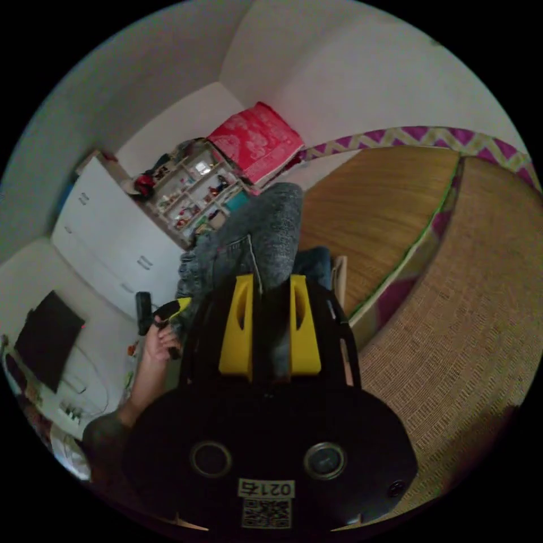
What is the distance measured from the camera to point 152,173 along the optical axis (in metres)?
1.741

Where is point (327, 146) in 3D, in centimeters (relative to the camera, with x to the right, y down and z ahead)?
(71.2, -172.0, 166.0)

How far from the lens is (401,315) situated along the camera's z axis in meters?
0.277

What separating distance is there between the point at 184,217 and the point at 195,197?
0.390 meters

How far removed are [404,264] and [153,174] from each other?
3.023 m

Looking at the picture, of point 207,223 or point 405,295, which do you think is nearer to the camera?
point 405,295

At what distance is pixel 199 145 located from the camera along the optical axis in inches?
72.36

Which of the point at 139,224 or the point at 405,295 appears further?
the point at 139,224

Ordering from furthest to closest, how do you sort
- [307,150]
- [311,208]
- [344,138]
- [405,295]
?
[307,150], [344,138], [311,208], [405,295]

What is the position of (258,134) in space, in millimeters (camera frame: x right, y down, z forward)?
(-224, -2100, 1840)

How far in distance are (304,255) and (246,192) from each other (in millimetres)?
2504

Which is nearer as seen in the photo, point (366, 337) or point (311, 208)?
point (366, 337)

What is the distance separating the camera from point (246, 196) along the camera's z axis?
2.532 m

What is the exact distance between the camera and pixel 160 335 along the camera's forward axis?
300mm

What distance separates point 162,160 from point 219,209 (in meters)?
1.281

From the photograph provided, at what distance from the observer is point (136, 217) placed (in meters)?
1.407

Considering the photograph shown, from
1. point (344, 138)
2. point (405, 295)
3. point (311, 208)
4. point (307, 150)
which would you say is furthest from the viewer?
point (307, 150)

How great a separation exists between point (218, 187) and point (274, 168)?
39.48 inches

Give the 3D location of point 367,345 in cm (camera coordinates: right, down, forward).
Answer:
(19.9, 14.6, 28.8)

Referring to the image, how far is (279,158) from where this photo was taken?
2007 millimetres

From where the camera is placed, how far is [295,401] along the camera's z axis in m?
0.045

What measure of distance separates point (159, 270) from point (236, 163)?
184.6 cm

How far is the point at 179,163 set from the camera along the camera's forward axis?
1.838 metres
